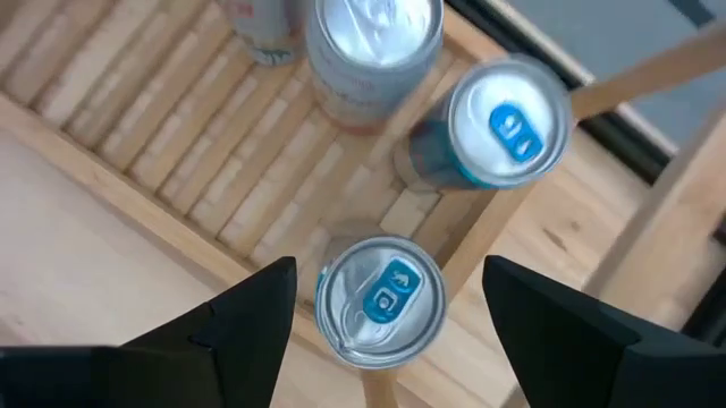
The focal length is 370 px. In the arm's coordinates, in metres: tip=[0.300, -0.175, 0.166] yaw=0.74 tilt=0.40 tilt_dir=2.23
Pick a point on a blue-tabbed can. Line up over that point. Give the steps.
Blue-tabbed can: pixel (380, 300)
Where the gripper would land: (385, 259)
Gap right in the picture ≈ -0.002 m
Gap up in the picture ≈ -0.016 m
Picture right, in the arm's axes = (cos(yaw), sin(yaw)) = (cos(0.74), sin(0.74)) = (0.738, 0.674)
Picture up, in the arm's axes = (-sin(yaw), cos(yaw)) = (-0.674, 0.738)
Move = gap right × picture right + gap up × picture up = -0.002 × (0.738, 0.674) + (-0.016) × (-0.674, 0.738) = (0.009, -0.013) m
Target = tip + move = (0.300, -0.175) + (0.009, -0.013) = (0.309, -0.188) m
Length of the move = √(0.009² + (-0.013)²) = 0.016 m
Lined up before moving (within 0.02 m)? 0.016 < 0.02, so yes
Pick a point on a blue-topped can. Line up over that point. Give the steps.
Blue-topped can: pixel (507, 125)
Where the gripper would land: (385, 259)
Gap right in the picture ≈ 0.050 m
Gap up in the picture ≈ 0.053 m
Picture right, in the arm's axes = (cos(yaw), sin(yaw)) = (cos(0.74), sin(0.74)) = (0.738, 0.674)
Picture up, in the arm's axes = (-sin(yaw), cos(yaw)) = (-0.674, 0.738)
Move = gap right × picture right + gap up × picture up = 0.050 × (0.738, 0.674) + 0.053 × (-0.674, 0.738) = (0.001, 0.073) m
Target = tip + move = (0.300, -0.175) + (0.001, 0.073) = (0.301, -0.102) m
Length of the move = √(0.001² + 0.073²) = 0.073 m
Lined up before moving (within 0.02 m)? 0.073 ≥ 0.02, so no
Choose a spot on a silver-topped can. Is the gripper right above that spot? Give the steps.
Silver-topped can: pixel (374, 45)
Where the gripper would land: (385, 259)
Gap right in the picture ≈ -0.003 m
Gap up in the picture ≈ 0.090 m
Picture right, in the arm's axes = (cos(yaw), sin(yaw)) = (cos(0.74), sin(0.74)) = (0.738, 0.674)
Picture up, in the arm's axes = (-sin(yaw), cos(yaw)) = (-0.674, 0.738)
Move = gap right × picture right + gap up × picture up = -0.003 × (0.738, 0.674) + 0.090 × (-0.674, 0.738) = (-0.063, 0.064) m
Target = tip + move = (0.300, -0.175) + (-0.063, 0.064) = (0.237, -0.111) m
Length of the move = √((-0.063)² + 0.064²) = 0.090 m
Lined up (within 0.02 m)? 0.090 ≥ 0.02, so no
